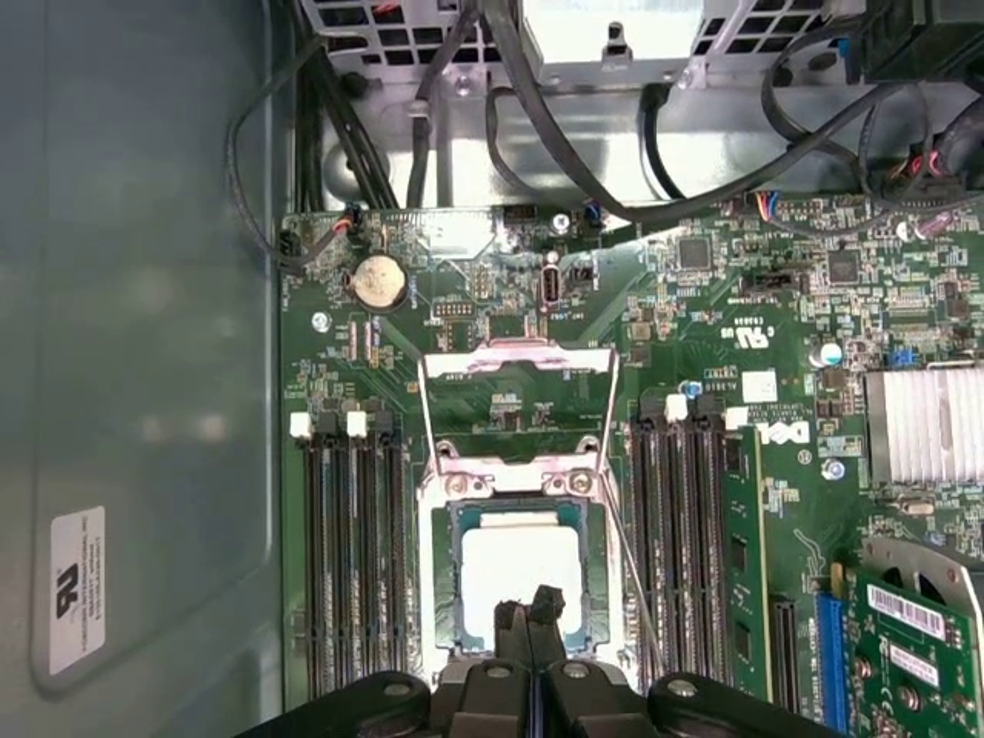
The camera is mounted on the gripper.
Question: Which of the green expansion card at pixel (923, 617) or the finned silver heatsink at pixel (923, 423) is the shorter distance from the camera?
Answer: the green expansion card

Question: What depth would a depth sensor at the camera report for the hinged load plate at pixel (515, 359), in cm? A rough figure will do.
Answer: approximately 23 cm

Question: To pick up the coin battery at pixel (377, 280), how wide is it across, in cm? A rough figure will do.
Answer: approximately 2 cm

